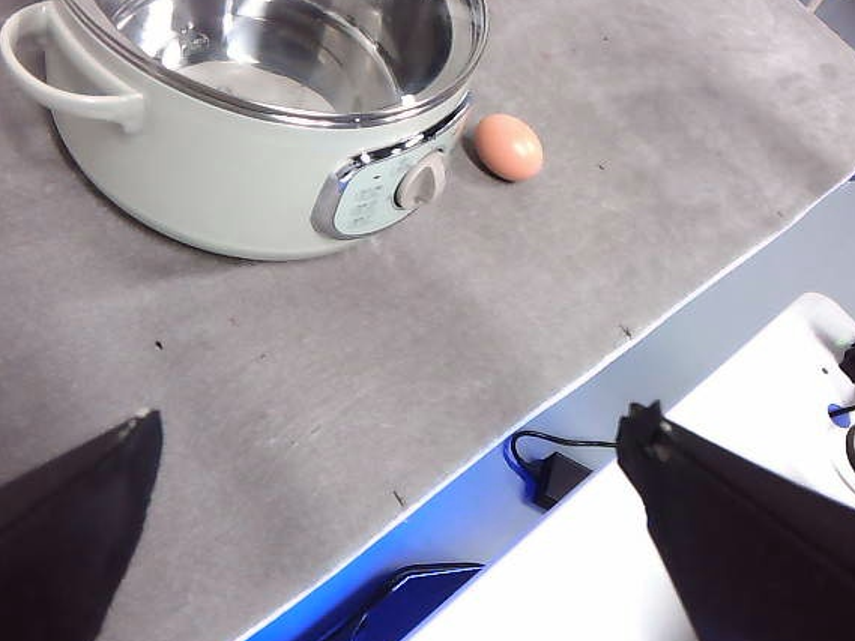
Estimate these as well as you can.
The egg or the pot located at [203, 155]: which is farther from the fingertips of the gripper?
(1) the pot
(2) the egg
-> (2)
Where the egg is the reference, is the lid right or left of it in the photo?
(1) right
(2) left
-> (2)
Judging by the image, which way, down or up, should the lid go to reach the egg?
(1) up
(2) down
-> (2)
